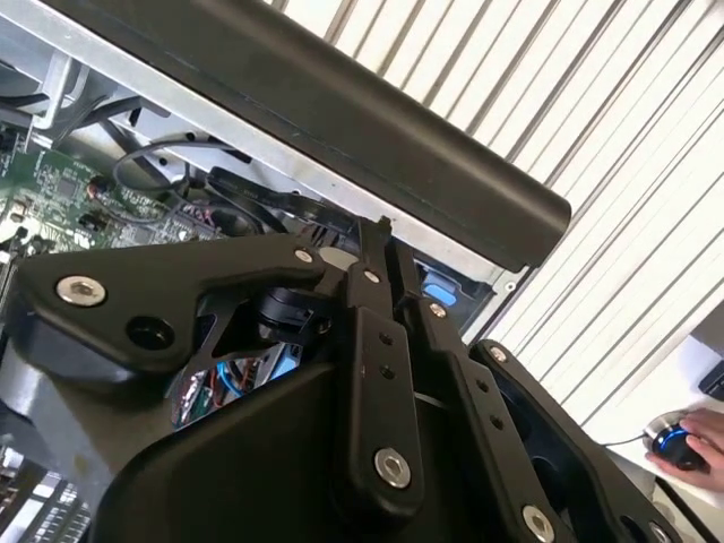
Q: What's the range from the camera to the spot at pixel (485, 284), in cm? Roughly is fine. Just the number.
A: 20
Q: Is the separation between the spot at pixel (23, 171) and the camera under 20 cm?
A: No
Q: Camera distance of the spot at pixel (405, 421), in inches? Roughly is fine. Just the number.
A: 3
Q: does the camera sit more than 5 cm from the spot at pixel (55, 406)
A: Yes
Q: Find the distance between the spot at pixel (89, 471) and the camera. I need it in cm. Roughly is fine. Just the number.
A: 6
